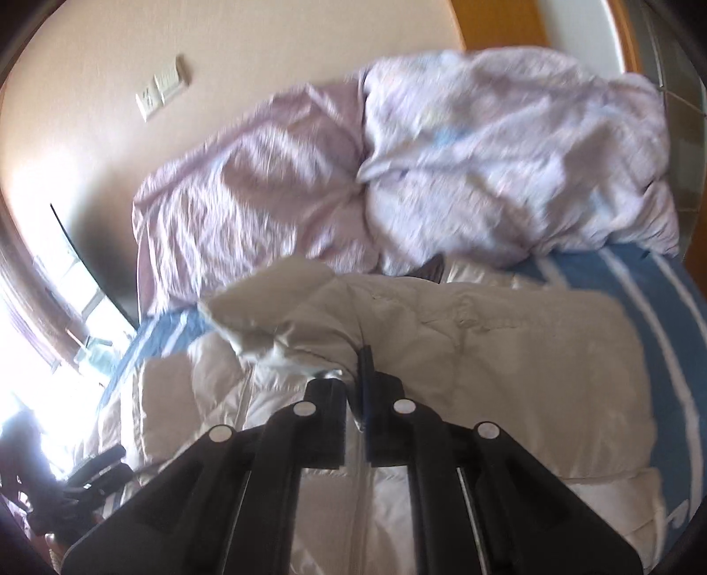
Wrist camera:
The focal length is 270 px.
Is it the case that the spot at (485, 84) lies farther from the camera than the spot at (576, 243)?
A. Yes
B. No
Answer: B
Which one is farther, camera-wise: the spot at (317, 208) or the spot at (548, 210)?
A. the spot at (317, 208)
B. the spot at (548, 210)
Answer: A
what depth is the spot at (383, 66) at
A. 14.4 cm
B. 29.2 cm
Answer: B
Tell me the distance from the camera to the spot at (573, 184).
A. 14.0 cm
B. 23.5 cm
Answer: B
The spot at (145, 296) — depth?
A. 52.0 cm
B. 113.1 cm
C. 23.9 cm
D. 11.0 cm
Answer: A
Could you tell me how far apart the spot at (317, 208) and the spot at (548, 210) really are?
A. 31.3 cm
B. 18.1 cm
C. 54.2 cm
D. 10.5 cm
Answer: A
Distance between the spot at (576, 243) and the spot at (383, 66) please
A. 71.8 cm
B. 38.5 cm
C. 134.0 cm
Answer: B
